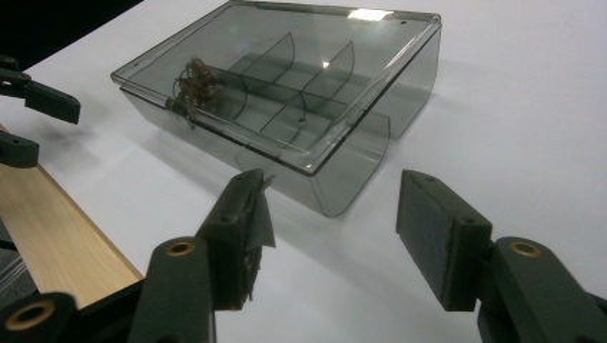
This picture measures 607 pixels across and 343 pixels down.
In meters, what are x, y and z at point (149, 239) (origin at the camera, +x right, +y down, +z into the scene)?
(-0.093, 0.041, 0.189)

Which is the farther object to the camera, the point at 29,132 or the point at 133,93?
the point at 29,132

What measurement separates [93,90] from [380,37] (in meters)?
0.31

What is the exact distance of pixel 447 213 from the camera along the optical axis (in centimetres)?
7.4

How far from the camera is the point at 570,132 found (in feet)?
0.55

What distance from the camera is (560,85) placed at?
0.623ft

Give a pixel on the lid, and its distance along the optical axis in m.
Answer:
(195, 83), 0.244 m

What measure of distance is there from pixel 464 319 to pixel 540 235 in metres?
0.06

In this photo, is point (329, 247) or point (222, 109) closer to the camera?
point (329, 247)

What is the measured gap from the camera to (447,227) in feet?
0.24

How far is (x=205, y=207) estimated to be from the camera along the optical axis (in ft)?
0.64

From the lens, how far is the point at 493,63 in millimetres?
215

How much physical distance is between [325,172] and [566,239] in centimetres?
11.0

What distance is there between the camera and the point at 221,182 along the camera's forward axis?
8.07 inches

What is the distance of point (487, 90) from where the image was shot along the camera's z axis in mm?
201

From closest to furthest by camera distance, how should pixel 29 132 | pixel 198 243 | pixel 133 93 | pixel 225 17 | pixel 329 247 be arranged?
pixel 198 243
pixel 329 247
pixel 133 93
pixel 225 17
pixel 29 132

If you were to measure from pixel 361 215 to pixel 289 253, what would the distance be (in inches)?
1.69

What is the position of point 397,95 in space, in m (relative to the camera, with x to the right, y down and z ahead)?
(0.050, -0.041, 0.165)
